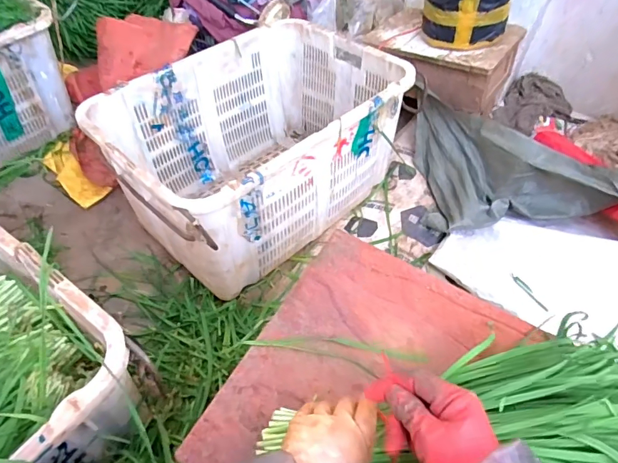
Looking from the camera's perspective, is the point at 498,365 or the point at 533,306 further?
the point at 533,306

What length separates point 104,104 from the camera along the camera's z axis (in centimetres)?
100.8

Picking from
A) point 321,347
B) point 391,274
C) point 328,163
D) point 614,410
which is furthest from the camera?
point 328,163

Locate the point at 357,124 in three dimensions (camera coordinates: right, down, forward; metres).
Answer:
(0.108, -0.237, 0.999)

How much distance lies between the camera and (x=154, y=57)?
141.1 centimetres

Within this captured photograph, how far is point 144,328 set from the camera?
1017mm

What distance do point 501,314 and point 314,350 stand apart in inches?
11.05

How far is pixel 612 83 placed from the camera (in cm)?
153.5

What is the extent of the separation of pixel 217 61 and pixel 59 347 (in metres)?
0.828

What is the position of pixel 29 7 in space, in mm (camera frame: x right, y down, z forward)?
(-723, -581, 1162)

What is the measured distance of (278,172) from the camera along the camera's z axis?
869 millimetres

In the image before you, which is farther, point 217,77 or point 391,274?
point 217,77

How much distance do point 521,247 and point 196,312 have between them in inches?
32.19

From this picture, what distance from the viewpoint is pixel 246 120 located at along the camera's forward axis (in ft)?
4.490

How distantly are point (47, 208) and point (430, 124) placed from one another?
3.672 ft

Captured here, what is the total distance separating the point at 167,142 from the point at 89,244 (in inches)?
12.96

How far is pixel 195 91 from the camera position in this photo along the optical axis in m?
1.173

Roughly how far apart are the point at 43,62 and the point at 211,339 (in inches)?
36.47

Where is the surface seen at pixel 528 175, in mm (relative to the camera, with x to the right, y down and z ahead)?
(572, -146, 1171)

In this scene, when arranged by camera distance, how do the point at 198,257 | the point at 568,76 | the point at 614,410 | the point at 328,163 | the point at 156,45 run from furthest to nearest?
the point at 568,76
the point at 156,45
the point at 328,163
the point at 198,257
the point at 614,410

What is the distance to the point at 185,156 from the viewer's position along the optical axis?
1.243m

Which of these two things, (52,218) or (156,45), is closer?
(52,218)

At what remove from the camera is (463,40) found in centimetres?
126.3
